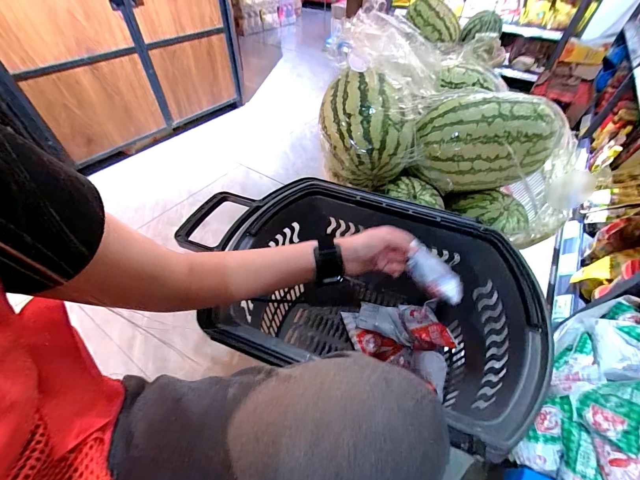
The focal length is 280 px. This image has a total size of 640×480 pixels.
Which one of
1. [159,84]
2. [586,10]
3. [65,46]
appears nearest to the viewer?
[65,46]

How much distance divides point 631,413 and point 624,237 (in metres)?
0.53

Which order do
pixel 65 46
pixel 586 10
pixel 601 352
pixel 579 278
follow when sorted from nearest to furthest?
1. pixel 601 352
2. pixel 579 278
3. pixel 65 46
4. pixel 586 10

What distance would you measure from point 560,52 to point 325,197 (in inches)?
89.90

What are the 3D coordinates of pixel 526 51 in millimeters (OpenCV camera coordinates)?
(1428, -1302, 1922)

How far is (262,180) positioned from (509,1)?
2.00 meters

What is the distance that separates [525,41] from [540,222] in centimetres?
208.8

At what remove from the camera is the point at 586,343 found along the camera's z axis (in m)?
0.51

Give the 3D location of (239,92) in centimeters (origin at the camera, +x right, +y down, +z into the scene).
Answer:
(-44.9, -82.6, 155.7)

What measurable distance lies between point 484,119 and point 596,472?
624 millimetres

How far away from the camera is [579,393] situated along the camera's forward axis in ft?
1.40

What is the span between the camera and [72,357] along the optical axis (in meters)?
0.28

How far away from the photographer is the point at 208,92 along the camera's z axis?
4.685ft

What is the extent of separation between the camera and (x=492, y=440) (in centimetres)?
29.7

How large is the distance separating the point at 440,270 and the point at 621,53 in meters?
2.15

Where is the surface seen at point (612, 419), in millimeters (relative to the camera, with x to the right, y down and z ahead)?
(408, 250, 388)

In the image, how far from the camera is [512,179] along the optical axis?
0.66 meters

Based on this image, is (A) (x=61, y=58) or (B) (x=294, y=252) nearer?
(B) (x=294, y=252)

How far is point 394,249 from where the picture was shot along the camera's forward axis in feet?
1.26

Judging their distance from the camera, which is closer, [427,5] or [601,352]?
[601,352]

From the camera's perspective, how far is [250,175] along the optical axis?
1.28 m

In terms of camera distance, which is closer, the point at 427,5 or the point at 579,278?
the point at 579,278

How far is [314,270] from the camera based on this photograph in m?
0.37
